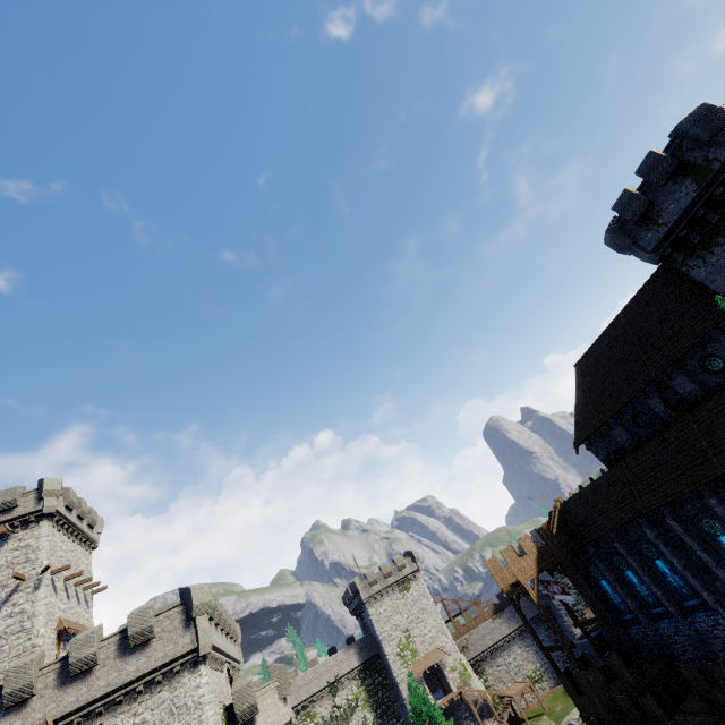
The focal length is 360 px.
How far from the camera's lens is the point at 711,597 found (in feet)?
70.9

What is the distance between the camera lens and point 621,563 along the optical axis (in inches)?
1059

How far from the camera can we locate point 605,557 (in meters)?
27.9

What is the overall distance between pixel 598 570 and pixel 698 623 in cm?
665

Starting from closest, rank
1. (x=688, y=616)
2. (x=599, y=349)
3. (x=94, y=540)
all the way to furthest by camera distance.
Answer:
(x=688, y=616) < (x=599, y=349) < (x=94, y=540)

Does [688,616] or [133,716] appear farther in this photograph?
[688,616]

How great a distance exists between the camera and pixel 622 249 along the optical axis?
23969mm

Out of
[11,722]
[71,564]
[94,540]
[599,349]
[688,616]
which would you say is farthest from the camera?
[94,540]

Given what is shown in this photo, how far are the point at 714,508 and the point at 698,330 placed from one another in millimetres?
10162

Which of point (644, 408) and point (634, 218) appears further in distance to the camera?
point (644, 408)

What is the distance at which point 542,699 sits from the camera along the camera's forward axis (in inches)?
1908

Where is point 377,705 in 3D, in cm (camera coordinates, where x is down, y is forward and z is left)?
(4564, 4828, -204)

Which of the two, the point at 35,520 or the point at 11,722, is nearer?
the point at 11,722

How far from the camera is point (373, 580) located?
2144 inches

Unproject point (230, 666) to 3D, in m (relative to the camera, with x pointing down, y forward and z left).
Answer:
(26.61, 31.72, 11.55)

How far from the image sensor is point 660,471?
23156mm

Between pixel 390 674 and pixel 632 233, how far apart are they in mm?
58409

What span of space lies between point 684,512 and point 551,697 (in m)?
43.9

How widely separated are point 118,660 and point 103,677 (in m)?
0.90

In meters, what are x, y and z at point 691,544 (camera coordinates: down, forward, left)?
(10.94, 21.81, -19.80)

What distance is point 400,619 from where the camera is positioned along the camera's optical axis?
5253 centimetres

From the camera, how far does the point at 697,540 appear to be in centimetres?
2175

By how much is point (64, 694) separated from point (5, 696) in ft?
9.18
